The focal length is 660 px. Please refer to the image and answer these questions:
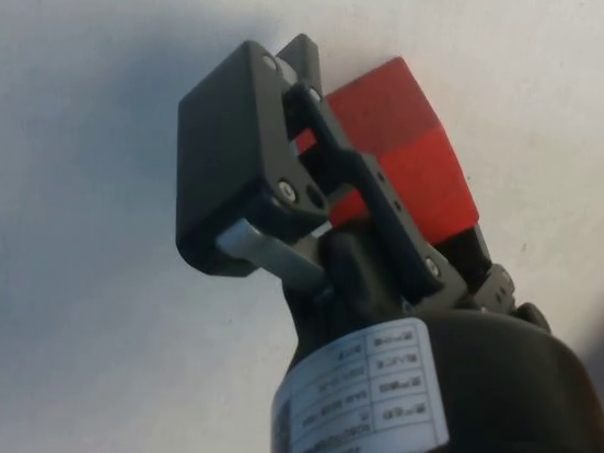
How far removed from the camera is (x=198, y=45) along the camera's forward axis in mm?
241

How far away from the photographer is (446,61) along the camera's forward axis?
0.261 meters

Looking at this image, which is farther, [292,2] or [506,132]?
[506,132]

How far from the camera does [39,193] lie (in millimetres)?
270

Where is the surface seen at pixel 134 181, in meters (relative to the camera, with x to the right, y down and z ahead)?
(-0.069, -0.019, 0.273)

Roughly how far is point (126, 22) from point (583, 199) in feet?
0.726

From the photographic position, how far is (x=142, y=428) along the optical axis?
38.0cm

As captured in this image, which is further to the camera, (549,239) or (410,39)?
(549,239)

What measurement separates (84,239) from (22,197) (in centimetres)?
3.2

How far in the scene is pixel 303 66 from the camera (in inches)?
8.37

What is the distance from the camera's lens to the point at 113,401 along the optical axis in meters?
0.360

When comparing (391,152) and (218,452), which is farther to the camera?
(218,452)

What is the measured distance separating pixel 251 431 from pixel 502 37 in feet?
0.864

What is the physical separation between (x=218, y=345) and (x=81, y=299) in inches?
2.92

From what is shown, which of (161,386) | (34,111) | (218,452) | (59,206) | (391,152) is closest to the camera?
(391,152)

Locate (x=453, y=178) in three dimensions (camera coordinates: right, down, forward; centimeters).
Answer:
(5.2, -1.6, 22.9)

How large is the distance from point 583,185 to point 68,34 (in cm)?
23.2

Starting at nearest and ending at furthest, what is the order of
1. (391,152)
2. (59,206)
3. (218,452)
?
(391,152) < (59,206) < (218,452)

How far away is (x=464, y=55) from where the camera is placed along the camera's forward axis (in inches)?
10.27

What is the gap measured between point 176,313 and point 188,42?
5.53 inches

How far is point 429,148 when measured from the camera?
0.220 metres

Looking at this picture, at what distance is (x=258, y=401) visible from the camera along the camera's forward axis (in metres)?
0.381

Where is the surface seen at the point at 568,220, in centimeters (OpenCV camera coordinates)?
(12.9, -0.3, 32.7)
